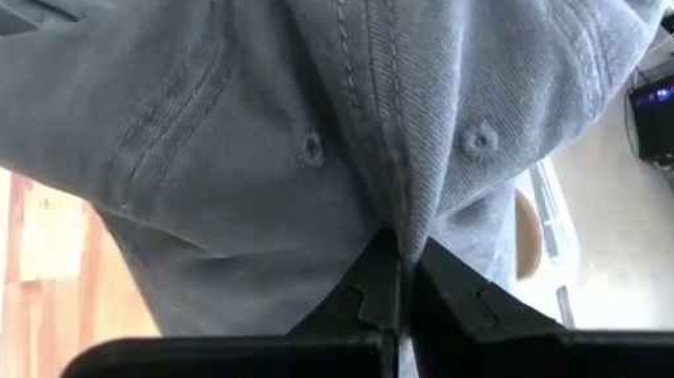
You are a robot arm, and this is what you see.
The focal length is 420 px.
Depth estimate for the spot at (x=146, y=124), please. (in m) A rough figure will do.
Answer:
0.11 metres
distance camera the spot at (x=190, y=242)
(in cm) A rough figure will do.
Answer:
12 centimetres
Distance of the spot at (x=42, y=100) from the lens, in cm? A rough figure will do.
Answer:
12 centimetres
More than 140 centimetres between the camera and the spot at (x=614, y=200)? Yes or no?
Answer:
yes
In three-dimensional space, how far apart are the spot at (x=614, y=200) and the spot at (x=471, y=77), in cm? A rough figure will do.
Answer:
250 centimetres
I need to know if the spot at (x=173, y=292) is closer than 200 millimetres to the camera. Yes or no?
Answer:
yes
